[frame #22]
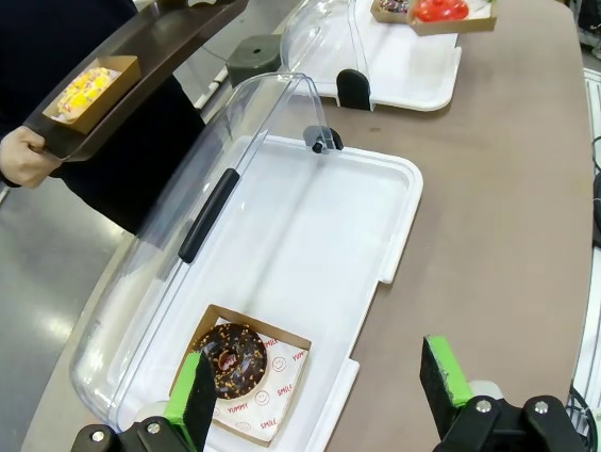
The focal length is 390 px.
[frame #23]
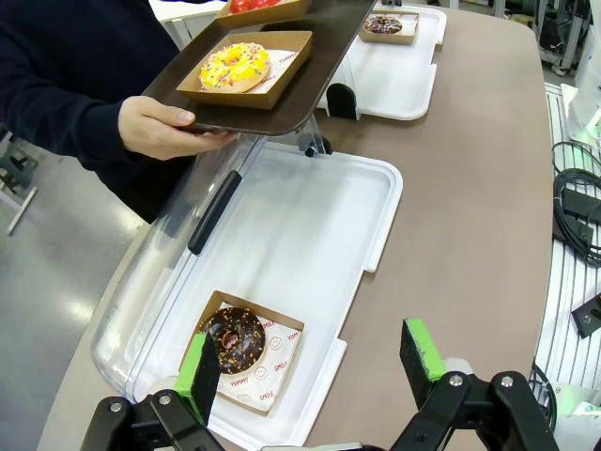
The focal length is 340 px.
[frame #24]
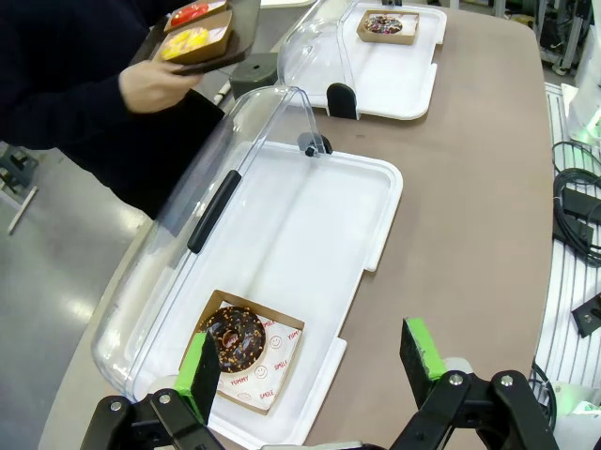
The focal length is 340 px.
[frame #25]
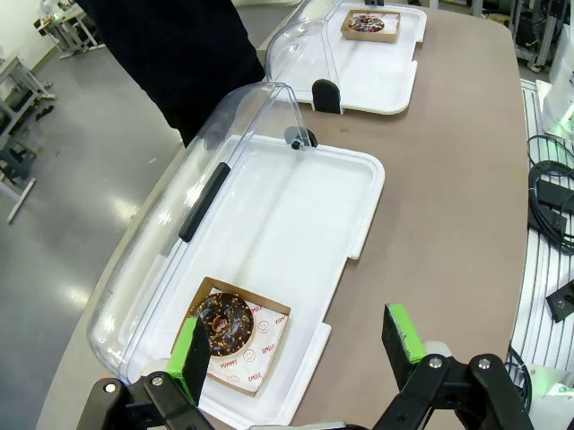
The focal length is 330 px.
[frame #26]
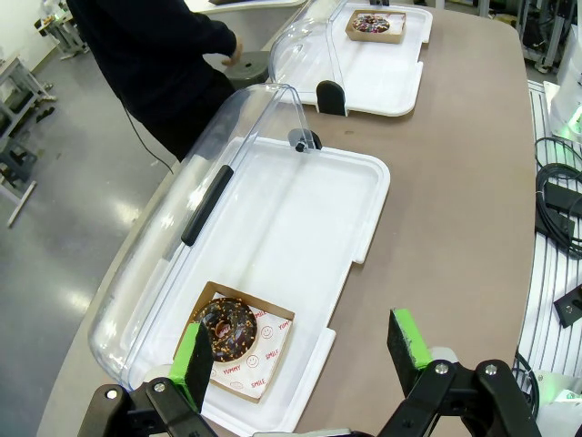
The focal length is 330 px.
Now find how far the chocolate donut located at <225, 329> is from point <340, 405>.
0.185 metres

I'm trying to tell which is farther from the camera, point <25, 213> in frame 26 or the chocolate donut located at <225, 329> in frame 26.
point <25, 213> in frame 26

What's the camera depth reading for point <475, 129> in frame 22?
0.545 metres

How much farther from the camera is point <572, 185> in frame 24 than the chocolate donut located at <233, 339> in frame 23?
0.162 metres

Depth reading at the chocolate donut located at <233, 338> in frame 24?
0.426 metres

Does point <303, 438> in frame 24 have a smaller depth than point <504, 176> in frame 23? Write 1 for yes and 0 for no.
1

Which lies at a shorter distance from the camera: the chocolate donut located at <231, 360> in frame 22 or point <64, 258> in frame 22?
the chocolate donut located at <231, 360> in frame 22

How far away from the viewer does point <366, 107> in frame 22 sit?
0.610 metres

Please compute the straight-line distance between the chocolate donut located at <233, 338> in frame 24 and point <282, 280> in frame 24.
0.111 metres

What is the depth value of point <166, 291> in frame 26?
0.321 metres

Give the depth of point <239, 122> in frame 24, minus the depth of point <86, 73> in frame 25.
-2.731 metres

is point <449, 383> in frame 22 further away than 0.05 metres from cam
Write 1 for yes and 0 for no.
1

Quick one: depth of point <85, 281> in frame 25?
1.663 metres

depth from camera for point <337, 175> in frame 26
0.538 metres

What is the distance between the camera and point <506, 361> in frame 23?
0.363 metres

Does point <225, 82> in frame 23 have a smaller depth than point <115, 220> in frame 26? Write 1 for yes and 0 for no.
1

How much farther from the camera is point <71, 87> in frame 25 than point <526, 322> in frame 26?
2.575 metres

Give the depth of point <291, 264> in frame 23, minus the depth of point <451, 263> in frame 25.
0.065 metres

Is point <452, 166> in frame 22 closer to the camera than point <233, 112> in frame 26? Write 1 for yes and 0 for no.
0

